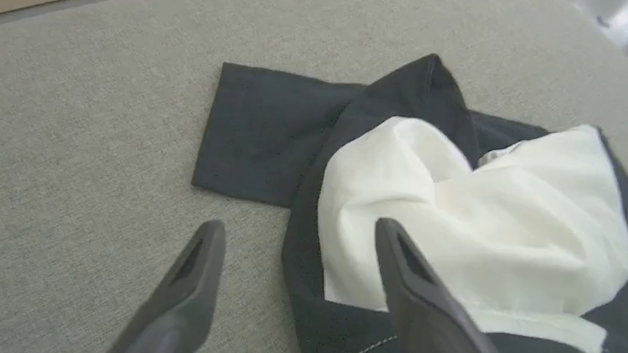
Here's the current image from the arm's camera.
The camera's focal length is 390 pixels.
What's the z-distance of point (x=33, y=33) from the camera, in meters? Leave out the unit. 0.233
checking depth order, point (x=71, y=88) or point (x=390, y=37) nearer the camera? point (x=71, y=88)
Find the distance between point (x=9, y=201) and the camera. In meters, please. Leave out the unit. 0.176
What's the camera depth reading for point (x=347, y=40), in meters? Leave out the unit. 0.319
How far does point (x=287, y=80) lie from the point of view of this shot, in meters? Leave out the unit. 0.272
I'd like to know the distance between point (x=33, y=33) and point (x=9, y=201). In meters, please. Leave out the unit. 0.118
